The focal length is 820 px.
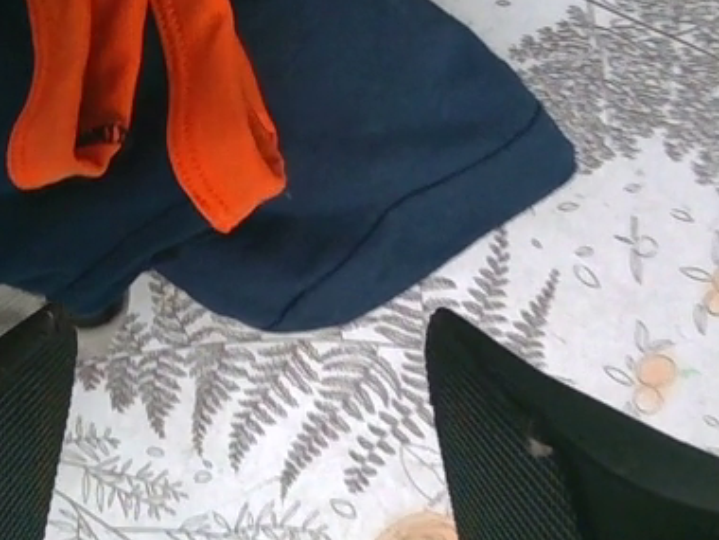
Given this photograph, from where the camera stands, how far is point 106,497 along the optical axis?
9.72 inches

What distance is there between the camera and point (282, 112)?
206mm

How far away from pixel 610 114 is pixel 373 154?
0.08m

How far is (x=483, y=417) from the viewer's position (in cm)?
11.5

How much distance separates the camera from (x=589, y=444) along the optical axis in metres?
0.09

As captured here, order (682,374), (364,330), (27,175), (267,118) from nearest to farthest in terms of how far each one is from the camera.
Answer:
(27,175) → (267,118) → (364,330) → (682,374)

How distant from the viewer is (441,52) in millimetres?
208

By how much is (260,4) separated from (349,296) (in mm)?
88

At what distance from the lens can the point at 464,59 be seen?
0.21m

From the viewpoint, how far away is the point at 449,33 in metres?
0.21

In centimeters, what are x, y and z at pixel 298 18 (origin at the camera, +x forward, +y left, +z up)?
(19.0, 1.5, 6.0)

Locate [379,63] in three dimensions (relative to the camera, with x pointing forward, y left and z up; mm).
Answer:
(203, -5, 52)

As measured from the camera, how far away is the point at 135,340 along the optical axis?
238 millimetres

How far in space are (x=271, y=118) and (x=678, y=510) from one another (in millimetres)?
159

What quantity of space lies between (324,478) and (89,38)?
0.16 m

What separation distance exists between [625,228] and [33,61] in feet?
0.60

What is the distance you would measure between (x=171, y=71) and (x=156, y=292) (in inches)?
3.18

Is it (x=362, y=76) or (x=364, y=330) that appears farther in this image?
(x=364, y=330)

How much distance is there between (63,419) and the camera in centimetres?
13.8

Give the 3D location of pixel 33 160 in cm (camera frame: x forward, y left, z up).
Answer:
(15.8, 6.6, 2.2)

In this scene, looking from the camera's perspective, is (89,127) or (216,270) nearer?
(89,127)

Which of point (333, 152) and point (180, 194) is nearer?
point (180, 194)

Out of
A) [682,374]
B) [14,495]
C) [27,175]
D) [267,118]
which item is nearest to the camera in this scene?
[14,495]
